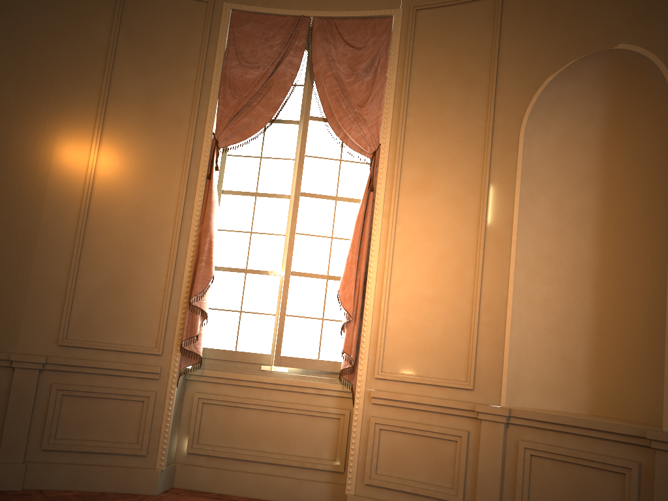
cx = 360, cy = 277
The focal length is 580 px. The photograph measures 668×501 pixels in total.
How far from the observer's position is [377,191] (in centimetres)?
425

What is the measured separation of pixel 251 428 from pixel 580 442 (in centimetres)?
234

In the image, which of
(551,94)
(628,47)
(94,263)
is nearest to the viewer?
(628,47)

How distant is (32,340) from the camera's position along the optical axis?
3.99 metres

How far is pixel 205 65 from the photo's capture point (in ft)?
14.8

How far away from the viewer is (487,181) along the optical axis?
390cm

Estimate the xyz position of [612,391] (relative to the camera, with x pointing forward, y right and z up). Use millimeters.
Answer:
(3652, 1588, -723)

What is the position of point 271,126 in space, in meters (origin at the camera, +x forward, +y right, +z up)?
(4.70, -0.72, 1.22)

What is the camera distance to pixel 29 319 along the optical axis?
13.1 feet

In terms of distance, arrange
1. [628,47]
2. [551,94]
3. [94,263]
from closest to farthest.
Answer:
[628,47]
[551,94]
[94,263]

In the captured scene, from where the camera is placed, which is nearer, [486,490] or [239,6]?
[486,490]

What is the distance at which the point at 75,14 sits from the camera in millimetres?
4283

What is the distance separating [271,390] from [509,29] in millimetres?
3122

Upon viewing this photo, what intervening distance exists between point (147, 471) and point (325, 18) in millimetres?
3666

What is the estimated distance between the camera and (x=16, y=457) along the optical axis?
386 cm

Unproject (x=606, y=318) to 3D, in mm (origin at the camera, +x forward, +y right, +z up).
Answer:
(3753, 1594, -265)

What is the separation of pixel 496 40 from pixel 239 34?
6.52 ft

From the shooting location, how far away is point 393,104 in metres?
4.33

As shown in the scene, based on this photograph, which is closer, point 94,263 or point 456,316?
point 456,316

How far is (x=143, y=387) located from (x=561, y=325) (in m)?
2.95

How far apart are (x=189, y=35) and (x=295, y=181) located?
1394 mm

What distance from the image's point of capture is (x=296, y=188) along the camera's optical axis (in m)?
4.46

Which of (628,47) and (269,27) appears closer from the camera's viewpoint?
(628,47)
